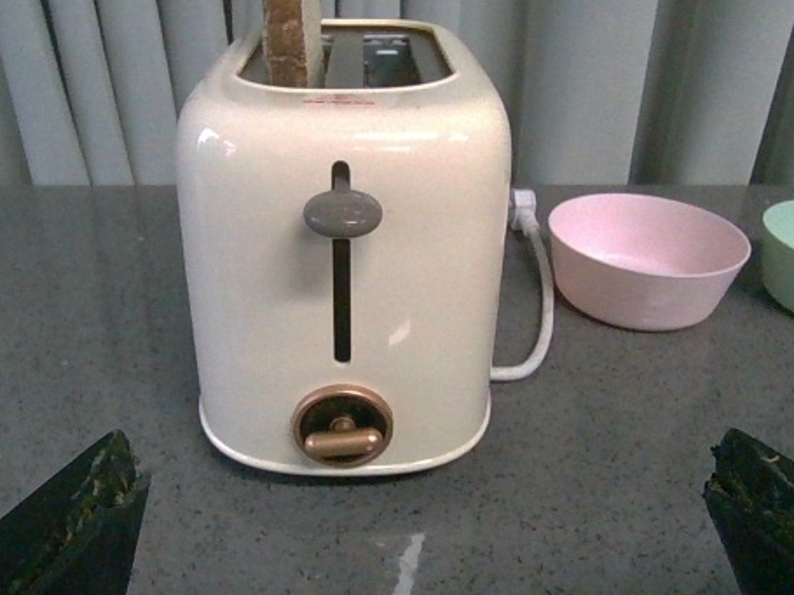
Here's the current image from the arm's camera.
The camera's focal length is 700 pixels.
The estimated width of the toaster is 11.6 cm.
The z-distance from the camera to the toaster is 21.0 cm.
